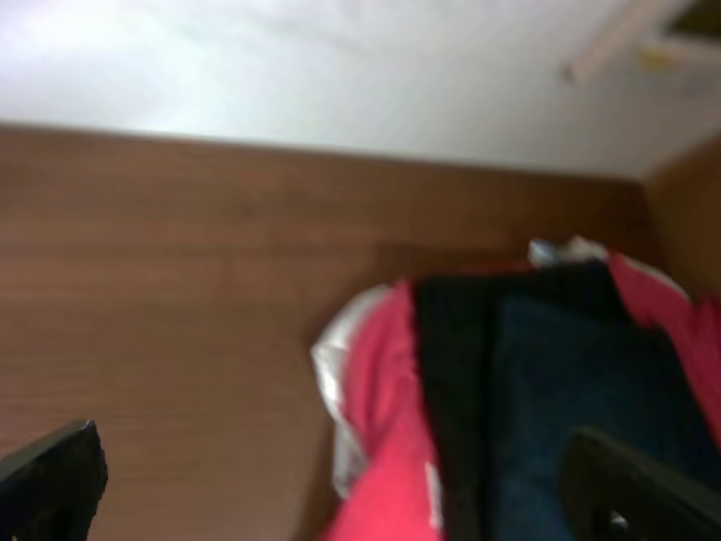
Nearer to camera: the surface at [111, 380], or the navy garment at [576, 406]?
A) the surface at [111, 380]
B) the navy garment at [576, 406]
A
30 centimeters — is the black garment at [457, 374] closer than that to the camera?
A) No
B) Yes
A
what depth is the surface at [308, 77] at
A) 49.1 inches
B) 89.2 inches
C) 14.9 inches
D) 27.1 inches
C
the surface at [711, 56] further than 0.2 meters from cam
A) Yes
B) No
A
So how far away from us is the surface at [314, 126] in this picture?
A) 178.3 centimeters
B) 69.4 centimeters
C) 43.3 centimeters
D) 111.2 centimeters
C
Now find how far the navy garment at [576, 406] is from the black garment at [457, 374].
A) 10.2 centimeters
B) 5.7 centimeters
A
